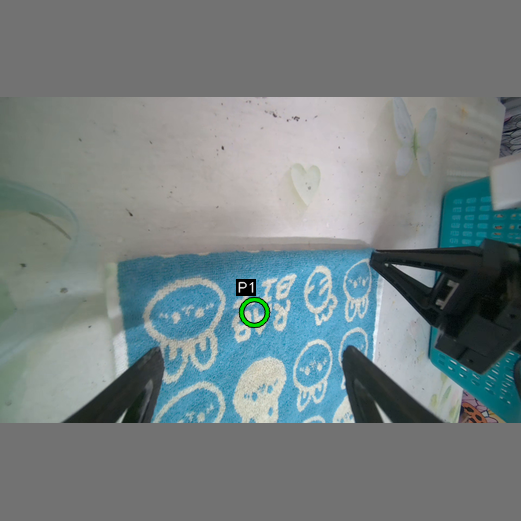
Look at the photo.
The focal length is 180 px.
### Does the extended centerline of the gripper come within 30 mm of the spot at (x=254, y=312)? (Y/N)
Y

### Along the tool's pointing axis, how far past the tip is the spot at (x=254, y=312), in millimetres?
53 mm

